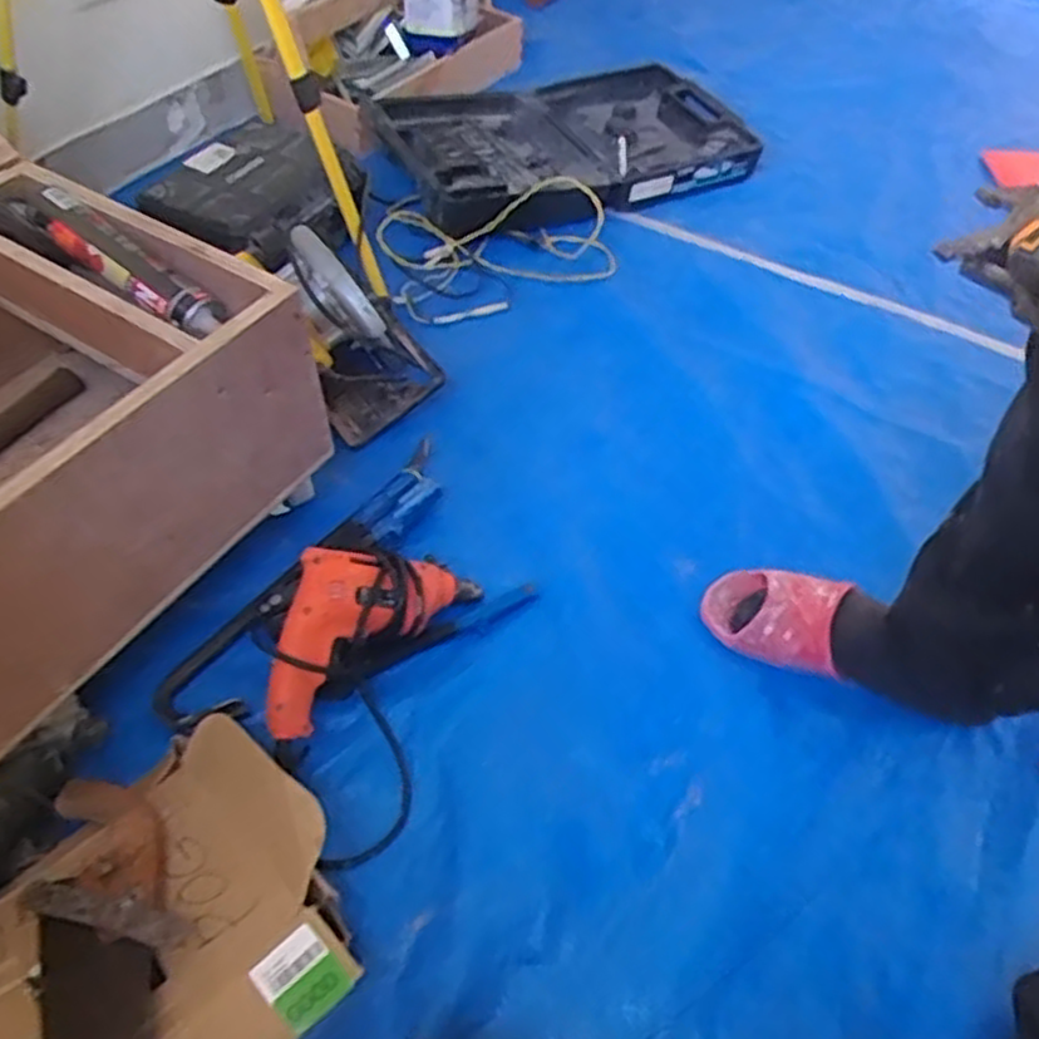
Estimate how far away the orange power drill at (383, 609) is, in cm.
86.3
